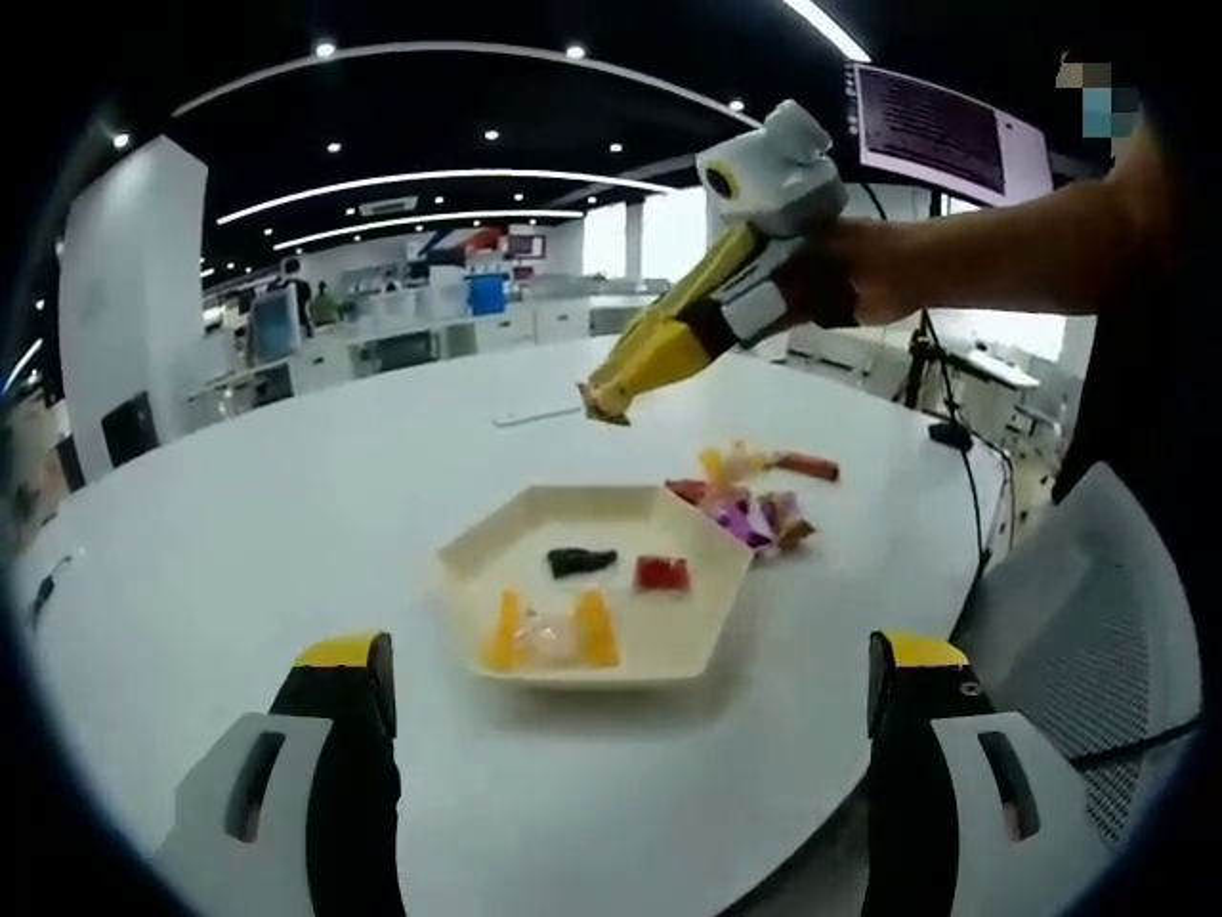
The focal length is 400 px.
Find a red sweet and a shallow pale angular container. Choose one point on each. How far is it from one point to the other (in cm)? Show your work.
Red sweet: at (655, 572), depth ≈ 27.8 cm
Shallow pale angular container: at (669, 631), depth ≈ 24.2 cm
Gap across the image ≈ 3.1 cm
Depth gap = 27.8 − 24.2 = 3.6 cm
Total distance = √(gap across the image² + depth gap²) = √(3.1² + 3.6²) = 4.8 cm
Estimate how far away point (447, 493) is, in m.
0.397
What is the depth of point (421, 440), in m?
0.526
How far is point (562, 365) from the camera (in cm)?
92.3
